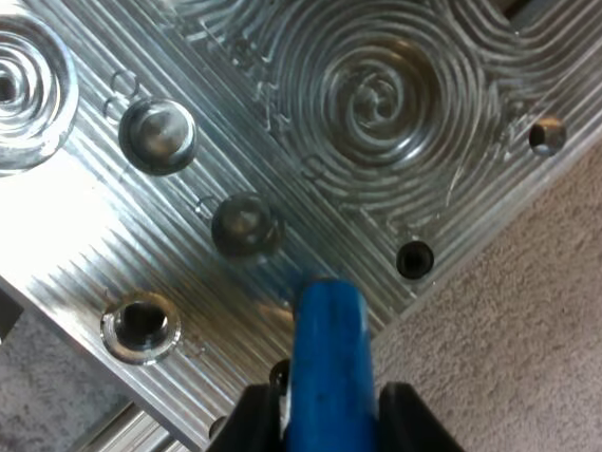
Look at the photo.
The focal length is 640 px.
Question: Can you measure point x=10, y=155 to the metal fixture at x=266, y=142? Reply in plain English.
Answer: approx 6.0 centimeters

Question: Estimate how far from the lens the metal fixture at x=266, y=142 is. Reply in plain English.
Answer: The depth is 15.9 centimeters.

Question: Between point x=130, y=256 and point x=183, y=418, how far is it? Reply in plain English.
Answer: Close to 4.6 centimeters.

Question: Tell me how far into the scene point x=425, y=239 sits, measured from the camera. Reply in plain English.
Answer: Point x=425, y=239 sits about 17.1 centimeters away.

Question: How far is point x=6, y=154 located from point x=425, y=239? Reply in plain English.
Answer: My estimate is 10.6 centimeters.

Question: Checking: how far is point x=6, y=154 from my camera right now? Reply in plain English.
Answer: It's roughly 15.2 centimeters from the lens.

